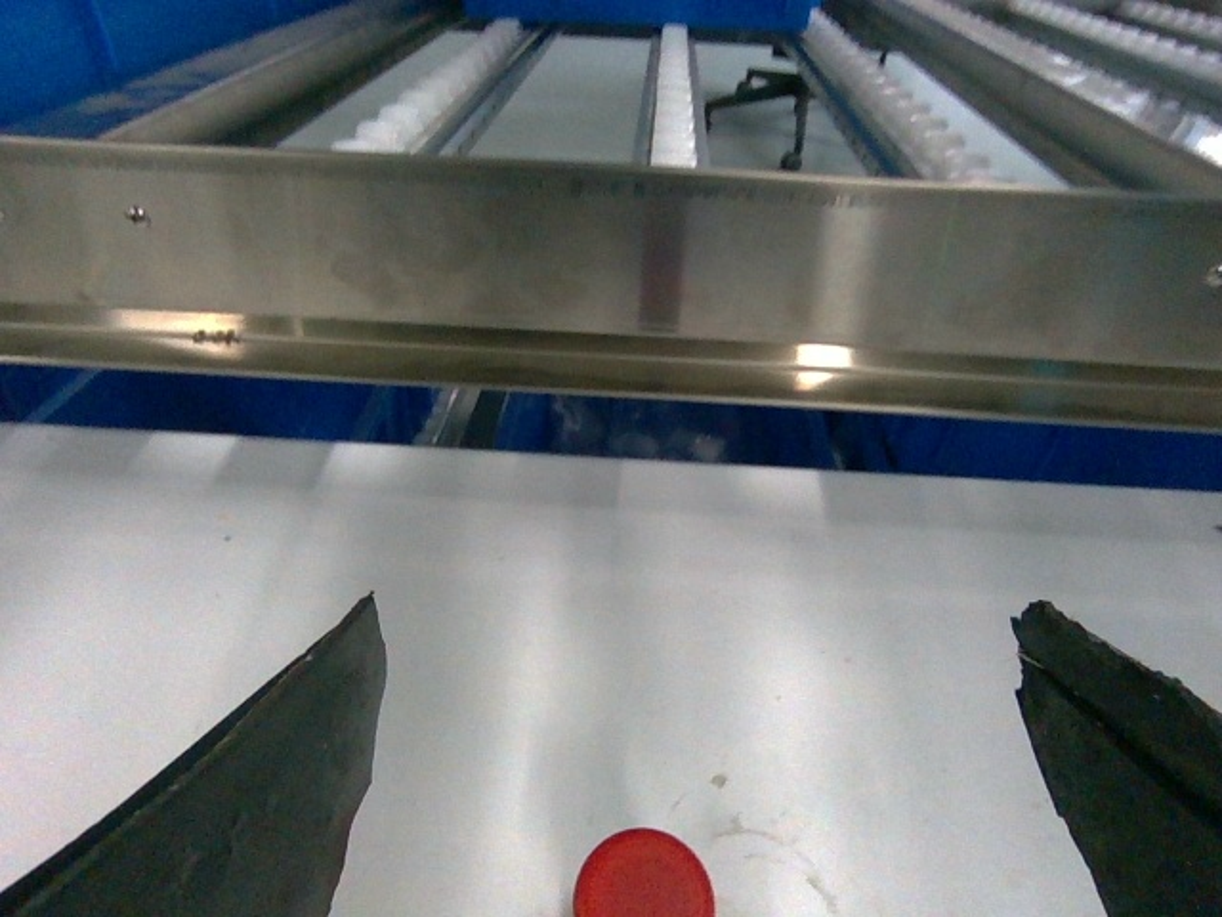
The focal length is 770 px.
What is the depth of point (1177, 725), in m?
0.076
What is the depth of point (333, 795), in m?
0.085
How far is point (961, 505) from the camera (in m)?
0.397
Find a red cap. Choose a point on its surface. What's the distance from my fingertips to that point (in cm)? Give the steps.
Where the fingertips would meet: pixel (695, 649), depth ≈ 10.0 cm
Red cap: pixel (644, 879), depth ≈ 20.3 cm
Forward = object depth - fingertip depth = 20.3 - 10.0 = 10.3 cm
Right of the fingertips ≈ -0.5 cm
Down from the fingertips ≈ 8.5 cm
Total distance = √(forward² + right² + down²) = √(10.3² + (-0.5)² + 8.5²) = 13.4 cm
